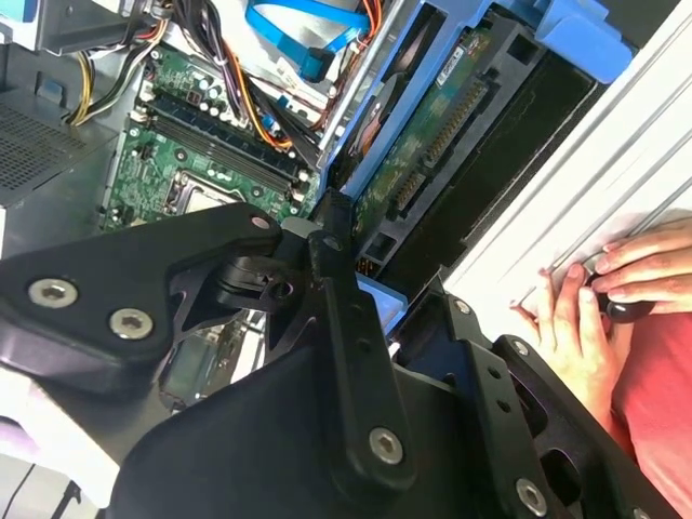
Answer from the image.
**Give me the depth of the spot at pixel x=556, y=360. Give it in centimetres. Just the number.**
48.9

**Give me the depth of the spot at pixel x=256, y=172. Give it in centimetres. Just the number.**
39.7

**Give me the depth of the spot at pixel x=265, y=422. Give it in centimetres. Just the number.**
6.9

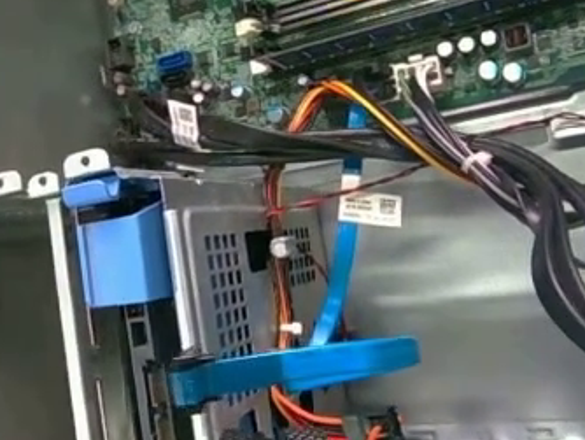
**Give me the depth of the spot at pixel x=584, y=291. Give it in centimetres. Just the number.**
20.2

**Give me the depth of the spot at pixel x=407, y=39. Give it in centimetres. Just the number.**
31.0

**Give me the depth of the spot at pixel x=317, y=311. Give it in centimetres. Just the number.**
30.7

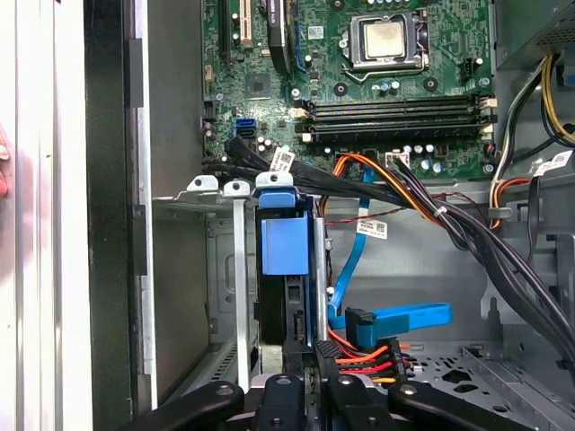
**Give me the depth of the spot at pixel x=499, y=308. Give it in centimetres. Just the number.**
25.4

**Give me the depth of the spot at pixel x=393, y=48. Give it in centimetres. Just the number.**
30.0

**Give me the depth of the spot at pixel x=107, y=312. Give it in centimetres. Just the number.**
15.7

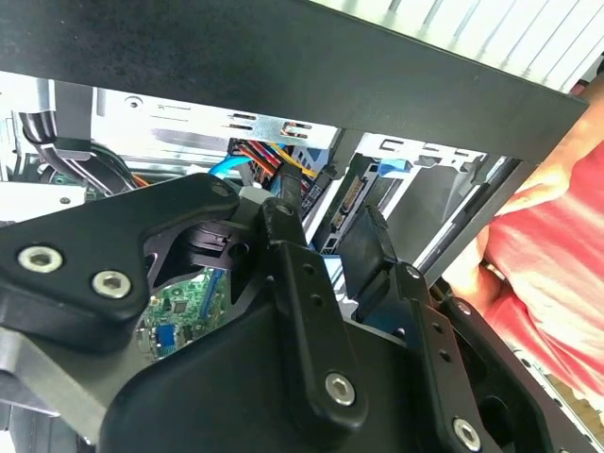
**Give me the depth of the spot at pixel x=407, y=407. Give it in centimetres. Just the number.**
7.9

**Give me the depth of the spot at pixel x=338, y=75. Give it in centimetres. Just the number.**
12.5

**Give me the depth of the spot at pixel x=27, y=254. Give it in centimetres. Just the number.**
6.6

